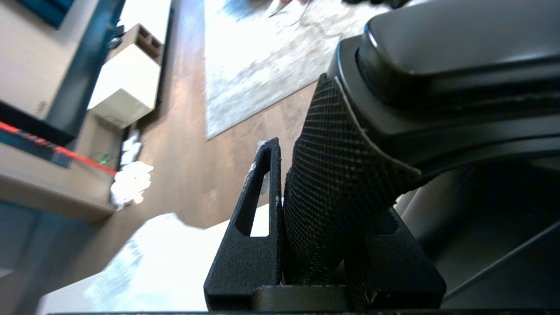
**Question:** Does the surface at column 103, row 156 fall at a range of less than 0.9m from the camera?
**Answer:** No.

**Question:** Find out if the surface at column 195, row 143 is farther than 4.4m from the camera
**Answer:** No.

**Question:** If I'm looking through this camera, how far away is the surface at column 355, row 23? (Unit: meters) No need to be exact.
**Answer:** 1.7m.

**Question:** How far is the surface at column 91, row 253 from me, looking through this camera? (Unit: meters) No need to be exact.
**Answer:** 2.1m from the camera.

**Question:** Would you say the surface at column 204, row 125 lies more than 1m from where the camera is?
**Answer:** Yes.

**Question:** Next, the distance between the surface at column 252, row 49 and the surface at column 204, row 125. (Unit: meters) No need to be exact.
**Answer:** Roughly 0.7m in a straight line.

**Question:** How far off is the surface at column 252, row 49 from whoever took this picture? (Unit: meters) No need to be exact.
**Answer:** It's roughly 2.2m from the lens.

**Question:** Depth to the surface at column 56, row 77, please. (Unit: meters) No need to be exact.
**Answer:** That's 2.1m.

